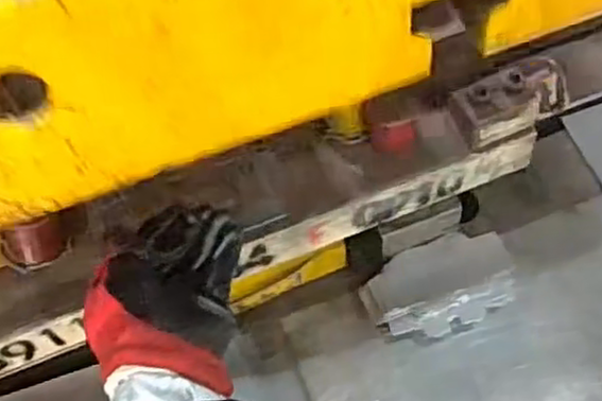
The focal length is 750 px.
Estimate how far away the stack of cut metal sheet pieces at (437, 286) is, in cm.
67.3
